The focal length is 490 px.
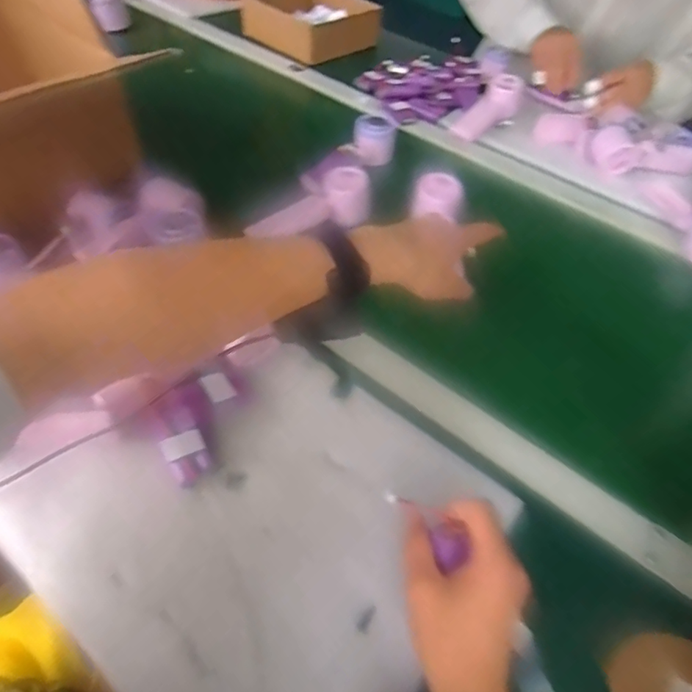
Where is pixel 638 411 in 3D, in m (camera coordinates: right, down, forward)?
(0.440, 0.099, 0.738)

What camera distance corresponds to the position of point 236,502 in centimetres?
38.4

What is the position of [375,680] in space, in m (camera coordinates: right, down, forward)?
(0.019, 0.217, 0.318)

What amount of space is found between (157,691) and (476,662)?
19.7 cm

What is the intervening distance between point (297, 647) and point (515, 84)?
82.2 centimetres

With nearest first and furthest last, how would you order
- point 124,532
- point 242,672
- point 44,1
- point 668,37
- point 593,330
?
point 242,672 → point 124,532 → point 44,1 → point 593,330 → point 668,37

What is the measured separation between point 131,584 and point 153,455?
3.57 inches

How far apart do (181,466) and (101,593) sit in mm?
98

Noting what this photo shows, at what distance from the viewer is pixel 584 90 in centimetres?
78.7

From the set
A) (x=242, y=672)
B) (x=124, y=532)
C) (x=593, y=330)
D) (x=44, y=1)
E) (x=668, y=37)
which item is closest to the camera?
(x=242, y=672)

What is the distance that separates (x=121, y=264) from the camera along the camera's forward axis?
276 mm

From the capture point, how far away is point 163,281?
298mm

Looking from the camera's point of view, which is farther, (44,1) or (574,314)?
(574,314)

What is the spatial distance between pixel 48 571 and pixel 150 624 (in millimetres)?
83

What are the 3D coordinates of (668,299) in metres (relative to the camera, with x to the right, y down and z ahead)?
(0.457, -0.066, 0.695)

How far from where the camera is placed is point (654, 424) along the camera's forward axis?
721mm

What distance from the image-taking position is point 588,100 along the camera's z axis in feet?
2.579

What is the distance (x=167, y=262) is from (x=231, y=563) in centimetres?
21.9

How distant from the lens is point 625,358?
0.752 m

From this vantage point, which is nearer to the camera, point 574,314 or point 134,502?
point 134,502

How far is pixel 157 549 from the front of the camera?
35.7cm

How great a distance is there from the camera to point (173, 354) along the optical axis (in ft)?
1.057
